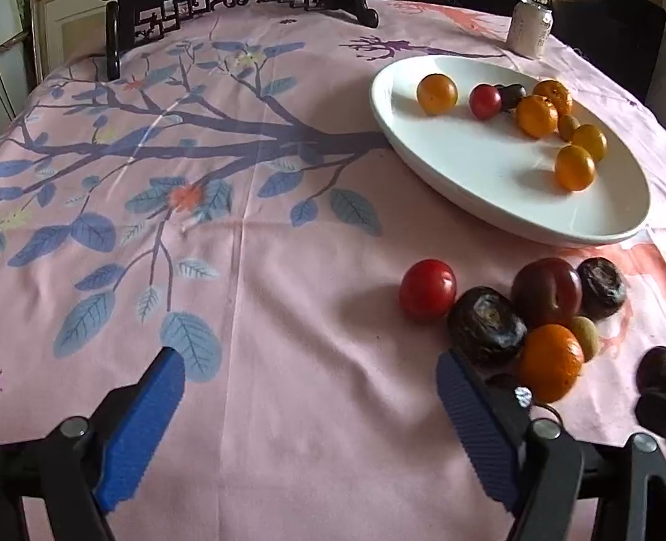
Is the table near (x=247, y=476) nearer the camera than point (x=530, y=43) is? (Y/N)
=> Y.
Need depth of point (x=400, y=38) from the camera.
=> 45.5 centimeters.
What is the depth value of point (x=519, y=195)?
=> 25.2 centimeters.
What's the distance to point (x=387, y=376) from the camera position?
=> 17.4 centimeters.
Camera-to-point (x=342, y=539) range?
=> 12.7 centimeters.
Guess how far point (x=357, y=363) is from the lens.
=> 17.8 centimeters.
